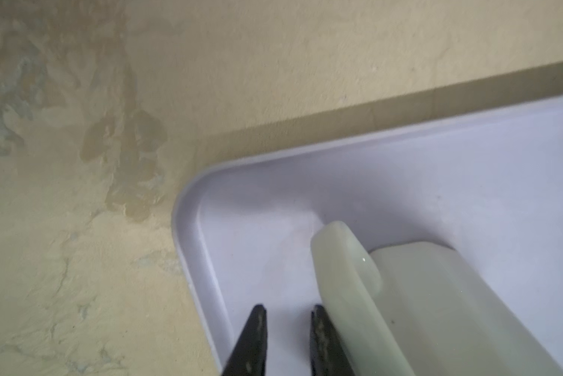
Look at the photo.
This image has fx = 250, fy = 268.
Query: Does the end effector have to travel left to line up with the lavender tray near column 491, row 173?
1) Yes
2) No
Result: 2) No
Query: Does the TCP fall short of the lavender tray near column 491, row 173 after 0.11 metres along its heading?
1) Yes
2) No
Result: 2) No
